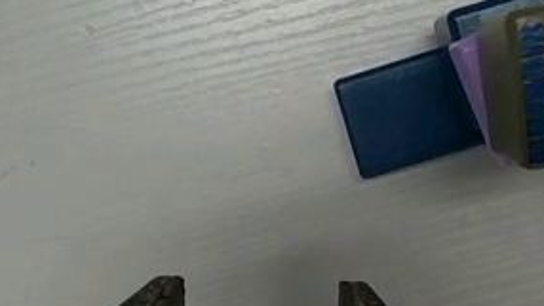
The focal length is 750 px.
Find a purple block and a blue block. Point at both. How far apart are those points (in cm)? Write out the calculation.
Purple block: at (465, 54), depth ~ 16.2 cm
Blue block: at (406, 109), depth ~ 21.0 cm
Gap across the image ~ 0.7 cm
Depth gap = 21.0 - 16.2 = 4.8 cm
Total distance = sqrt(gap across the image**2 + depth gap**2) = sqrt(0.7**2 + 4.8**2) = 4.9 cm
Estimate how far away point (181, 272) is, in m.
0.237
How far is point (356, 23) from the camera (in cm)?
22.0
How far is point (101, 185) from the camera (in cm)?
23.4
